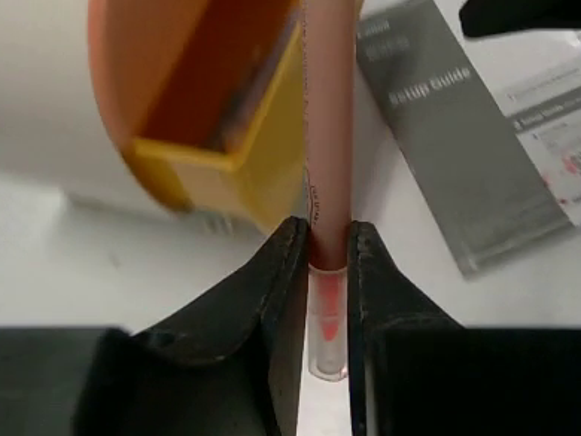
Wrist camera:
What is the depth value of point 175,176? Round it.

31 cm

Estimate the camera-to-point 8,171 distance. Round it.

38 cm

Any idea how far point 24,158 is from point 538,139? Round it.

35 cm

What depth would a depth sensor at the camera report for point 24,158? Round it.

34 cm

